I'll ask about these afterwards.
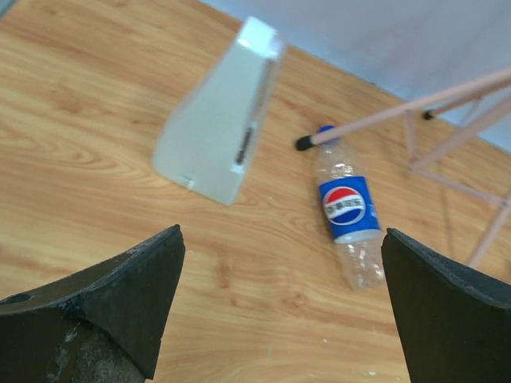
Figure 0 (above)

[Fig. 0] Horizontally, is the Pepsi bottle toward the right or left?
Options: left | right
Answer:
right
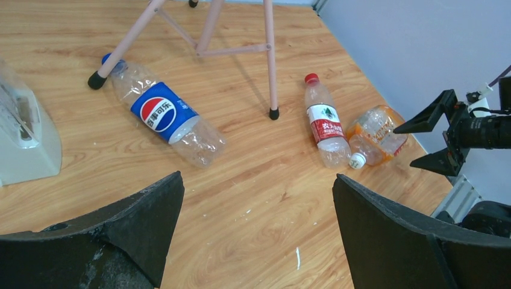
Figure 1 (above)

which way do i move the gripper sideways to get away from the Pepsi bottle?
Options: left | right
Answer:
right
